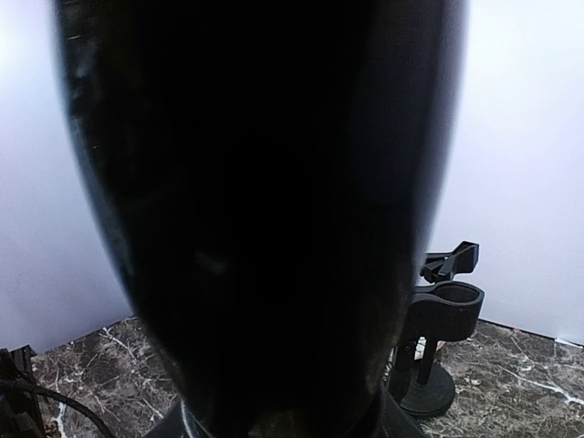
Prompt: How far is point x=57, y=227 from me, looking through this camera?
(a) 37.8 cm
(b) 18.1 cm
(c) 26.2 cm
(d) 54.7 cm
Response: (d) 54.7 cm

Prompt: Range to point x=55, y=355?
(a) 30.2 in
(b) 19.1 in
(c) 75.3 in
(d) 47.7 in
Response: (b) 19.1 in

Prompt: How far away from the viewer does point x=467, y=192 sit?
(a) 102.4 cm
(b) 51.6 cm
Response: (b) 51.6 cm

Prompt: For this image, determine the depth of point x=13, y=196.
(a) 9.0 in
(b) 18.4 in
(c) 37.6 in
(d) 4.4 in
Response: (b) 18.4 in

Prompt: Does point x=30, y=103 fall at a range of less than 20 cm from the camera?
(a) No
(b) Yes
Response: (a) No

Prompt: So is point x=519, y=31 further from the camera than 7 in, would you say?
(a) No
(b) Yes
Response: (b) Yes

